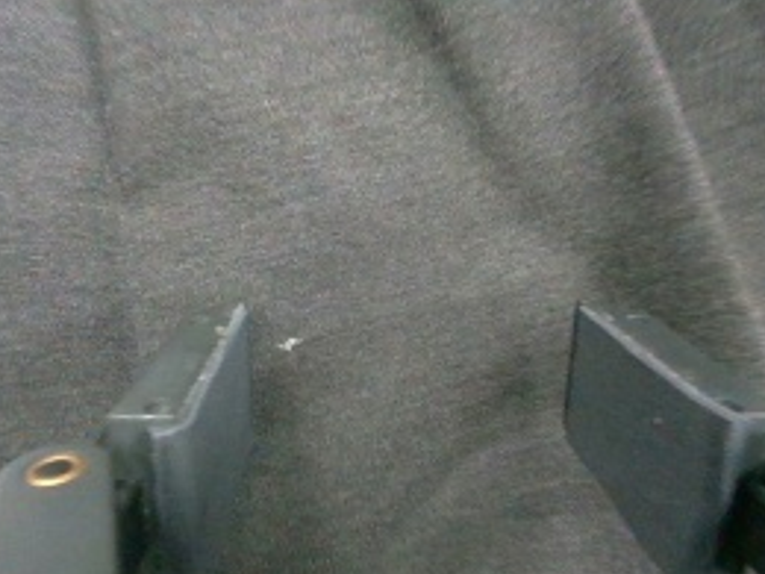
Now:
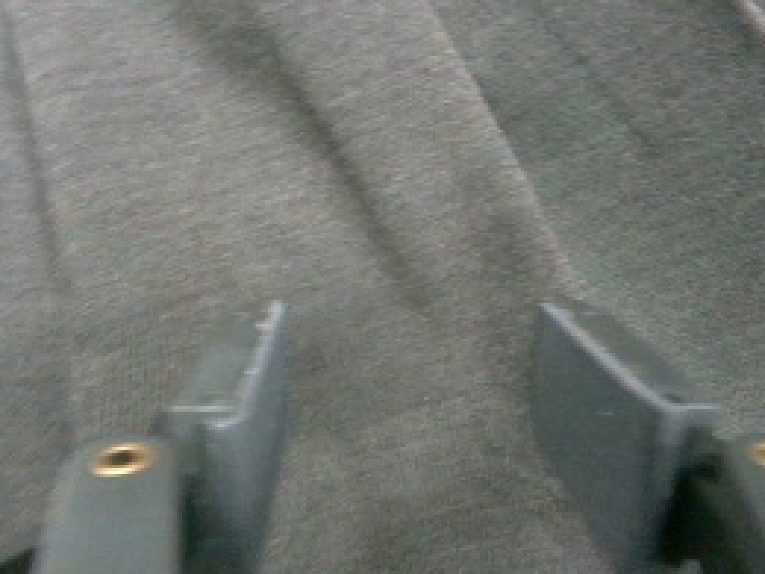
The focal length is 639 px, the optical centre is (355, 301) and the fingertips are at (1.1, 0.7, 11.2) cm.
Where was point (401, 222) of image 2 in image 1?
[515, 125]
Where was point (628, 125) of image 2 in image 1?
[764, 30]
